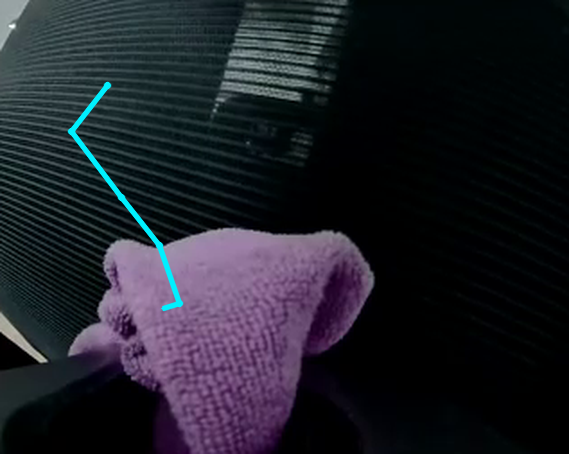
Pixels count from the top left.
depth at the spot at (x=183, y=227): 0.098 metres.
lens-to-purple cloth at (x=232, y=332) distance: 0.067 metres.
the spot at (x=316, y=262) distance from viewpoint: 0.081 metres.
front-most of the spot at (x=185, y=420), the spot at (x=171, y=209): The spot at (x=185, y=420).
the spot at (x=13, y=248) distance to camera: 0.103 metres.
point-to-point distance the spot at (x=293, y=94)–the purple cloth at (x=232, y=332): 0.085 metres.
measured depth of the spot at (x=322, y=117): 0.097 metres.
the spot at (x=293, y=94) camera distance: 0.098 metres.
